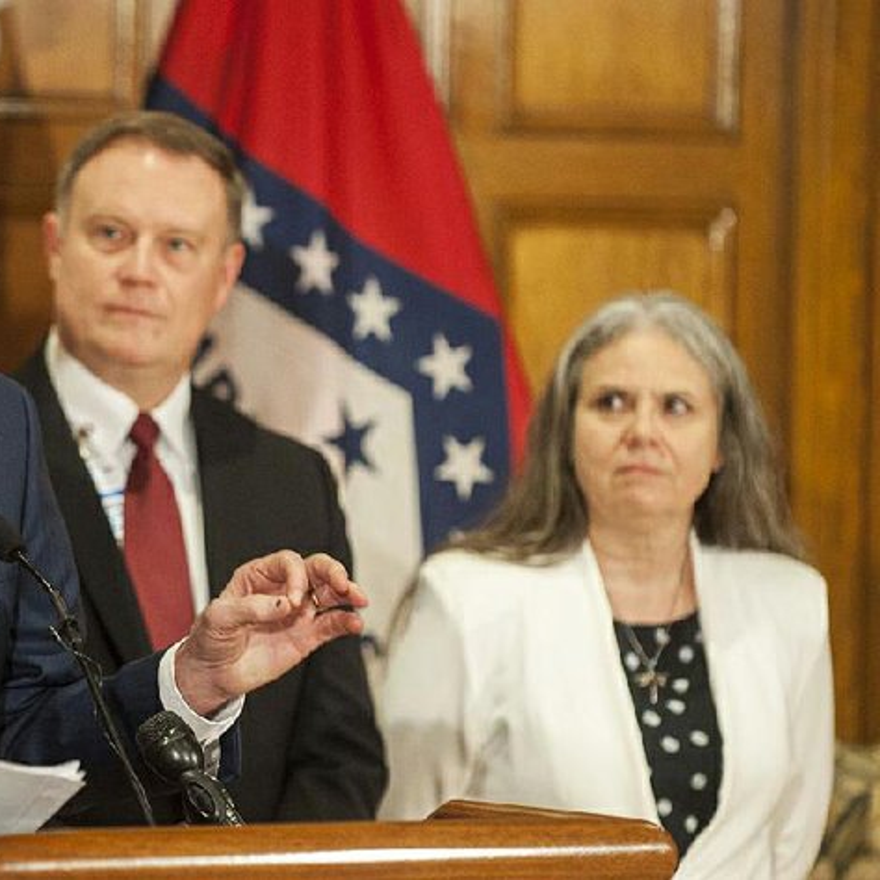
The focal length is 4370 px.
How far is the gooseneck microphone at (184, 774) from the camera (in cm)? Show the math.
Opposite edges: (153, 715), (233, 826)
Physical size across the view ≈ 13.3 cm
Size in pixels = √((233 − 153)² + (826 − 715)²) = 137 px
Distance = focal length × physical size / size in pixels = 4370 × 13.3 / 137 = 424.2 cm
